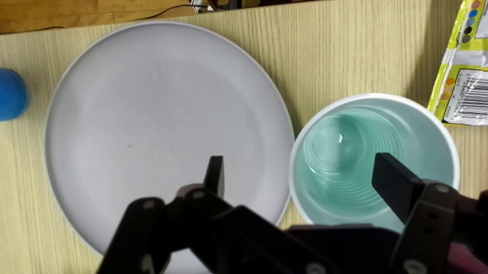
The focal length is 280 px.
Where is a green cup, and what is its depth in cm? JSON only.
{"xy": [373, 123], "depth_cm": 23.3}
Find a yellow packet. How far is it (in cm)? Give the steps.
Location: (458, 103)
Edges: (457, 14), (457, 124)
Apparent span = 124 − 14 = 110 px
Real span ≈ 8.8 cm
Depth = focal length × real span ÷ apparent span = 280 × 8.8 ÷ 110 = 22.4 cm
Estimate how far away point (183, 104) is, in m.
0.286
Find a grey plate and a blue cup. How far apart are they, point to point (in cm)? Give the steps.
Grey plate: at (166, 101), depth ≈ 28.7 cm
Blue cup: at (12, 86), depth ≈ 28.9 cm
Offset across the image ≈ 16.0 cm
Depth offset = 28.9 − 28.7 = 0.2 cm
Total distance = √(offset across the image² + depth offset²) = √(16.0² + 0.2²) = 16.0 cm
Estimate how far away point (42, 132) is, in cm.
29.1
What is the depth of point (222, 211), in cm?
9.9
